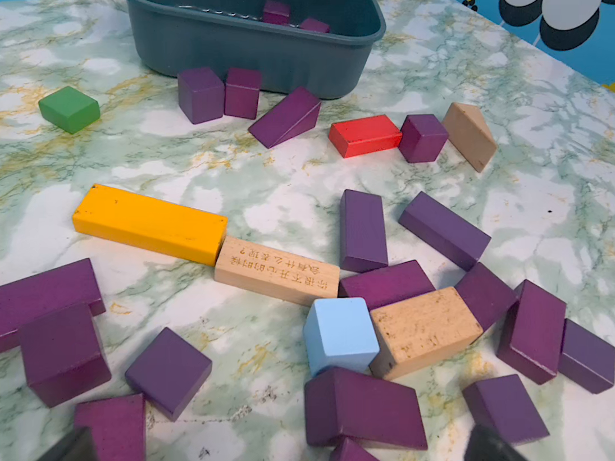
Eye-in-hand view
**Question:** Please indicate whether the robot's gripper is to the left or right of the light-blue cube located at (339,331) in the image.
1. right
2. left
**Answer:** 2.

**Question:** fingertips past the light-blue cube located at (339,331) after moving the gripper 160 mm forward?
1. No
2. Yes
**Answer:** 2.

